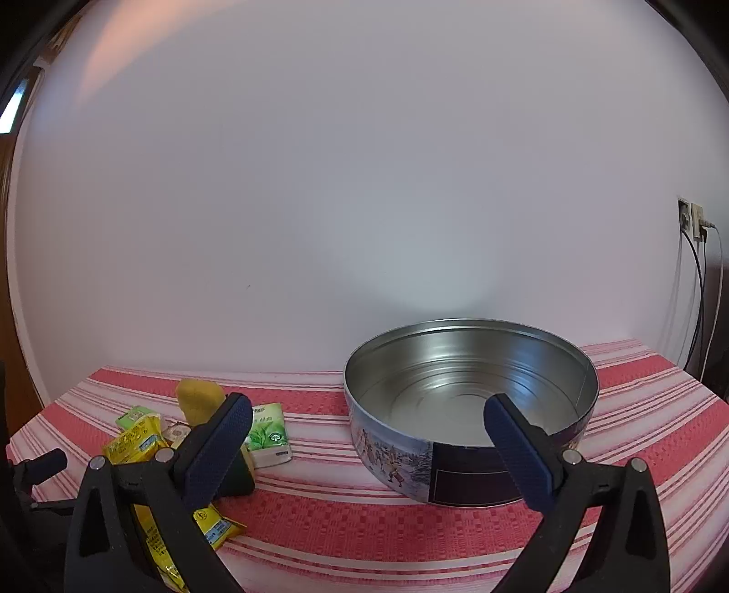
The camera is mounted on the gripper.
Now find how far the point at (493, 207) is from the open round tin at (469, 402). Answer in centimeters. Around 22.2 centimeters, point to point.
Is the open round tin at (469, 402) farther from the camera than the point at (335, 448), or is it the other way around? The open round tin at (469, 402), it's more distant.
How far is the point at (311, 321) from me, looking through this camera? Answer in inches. Approximately 12.7 inches.
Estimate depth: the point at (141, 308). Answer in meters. That's 0.327 meters.
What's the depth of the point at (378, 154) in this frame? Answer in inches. Approximately 10.6 inches.
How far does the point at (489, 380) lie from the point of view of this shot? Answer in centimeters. Looks like 29.0 centimeters.
